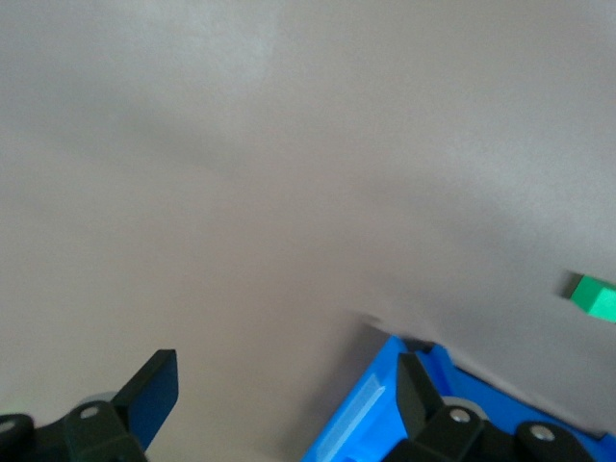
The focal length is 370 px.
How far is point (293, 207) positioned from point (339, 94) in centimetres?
13.5

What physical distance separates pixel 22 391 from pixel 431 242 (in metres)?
0.645

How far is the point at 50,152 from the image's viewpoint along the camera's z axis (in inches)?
17.76

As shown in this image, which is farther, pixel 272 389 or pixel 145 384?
pixel 272 389

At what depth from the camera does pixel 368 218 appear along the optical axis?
17.04 inches

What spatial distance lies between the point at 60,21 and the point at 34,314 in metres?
0.385

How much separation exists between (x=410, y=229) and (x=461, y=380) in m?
0.185

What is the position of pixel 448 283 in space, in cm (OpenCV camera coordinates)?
(16.4, 5.8, 44.6)

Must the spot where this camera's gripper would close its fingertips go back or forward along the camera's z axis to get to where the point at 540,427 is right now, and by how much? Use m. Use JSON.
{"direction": "back", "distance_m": 0.068}

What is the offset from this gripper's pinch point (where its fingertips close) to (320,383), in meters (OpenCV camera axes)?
(0.024, 0.141, 0.345)

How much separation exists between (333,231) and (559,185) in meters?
0.251

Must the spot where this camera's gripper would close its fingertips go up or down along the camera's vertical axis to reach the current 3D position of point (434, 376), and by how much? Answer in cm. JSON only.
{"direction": "down", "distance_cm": 9.2}

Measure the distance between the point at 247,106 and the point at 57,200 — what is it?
27.7 cm

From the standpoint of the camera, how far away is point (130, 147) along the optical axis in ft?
1.439

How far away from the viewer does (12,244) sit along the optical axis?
1.625 ft

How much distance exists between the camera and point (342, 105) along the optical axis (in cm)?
39.9

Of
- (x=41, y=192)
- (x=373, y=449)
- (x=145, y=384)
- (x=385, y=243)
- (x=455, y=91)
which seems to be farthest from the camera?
(x=373, y=449)

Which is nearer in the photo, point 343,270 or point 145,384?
point 145,384

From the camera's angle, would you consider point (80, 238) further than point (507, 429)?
Yes

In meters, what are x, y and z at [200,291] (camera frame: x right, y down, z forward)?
(-0.144, 0.073, 0.486)

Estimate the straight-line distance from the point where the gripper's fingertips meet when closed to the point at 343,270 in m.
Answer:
0.297

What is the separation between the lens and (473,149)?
1.306 feet

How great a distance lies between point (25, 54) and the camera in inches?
16.51

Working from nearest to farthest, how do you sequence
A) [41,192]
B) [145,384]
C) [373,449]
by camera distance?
[145,384] < [41,192] < [373,449]

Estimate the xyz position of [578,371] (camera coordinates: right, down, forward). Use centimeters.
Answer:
(33.5, 17.0, 46.2)

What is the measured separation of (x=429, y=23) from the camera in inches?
14.45

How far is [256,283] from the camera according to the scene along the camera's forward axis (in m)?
0.474
